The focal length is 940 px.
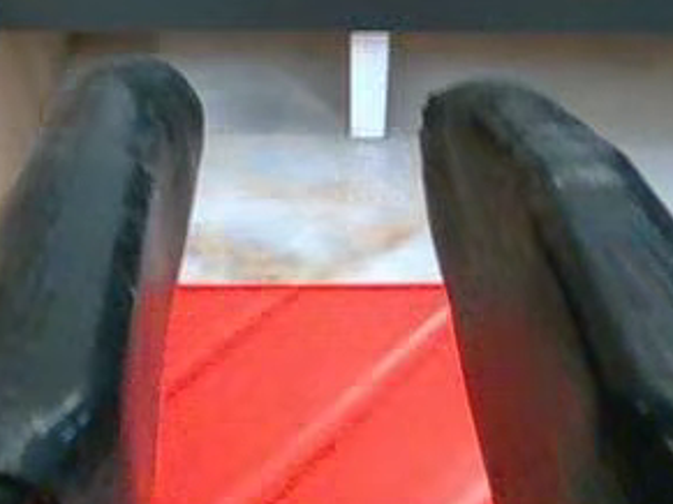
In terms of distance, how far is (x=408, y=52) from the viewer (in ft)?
3.649

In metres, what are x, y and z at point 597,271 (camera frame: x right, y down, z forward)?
(0.018, 0.001, 0.066)

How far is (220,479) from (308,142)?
2.474 ft

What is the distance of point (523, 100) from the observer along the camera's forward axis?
8.8cm

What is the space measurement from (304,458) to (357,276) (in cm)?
60.9

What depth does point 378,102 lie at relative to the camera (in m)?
0.970

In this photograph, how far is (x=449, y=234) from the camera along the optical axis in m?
0.095

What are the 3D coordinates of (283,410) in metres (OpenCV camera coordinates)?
(-0.018, 0.050, 0.309)

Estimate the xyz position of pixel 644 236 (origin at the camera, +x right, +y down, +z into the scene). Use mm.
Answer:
(21, -1, 68)

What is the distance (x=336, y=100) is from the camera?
106.1 cm

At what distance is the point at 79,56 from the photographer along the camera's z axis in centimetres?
109.9

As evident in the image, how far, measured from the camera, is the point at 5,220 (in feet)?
0.221

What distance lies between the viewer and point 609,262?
6.6cm

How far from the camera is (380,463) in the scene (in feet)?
0.974

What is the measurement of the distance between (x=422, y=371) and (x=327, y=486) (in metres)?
0.051
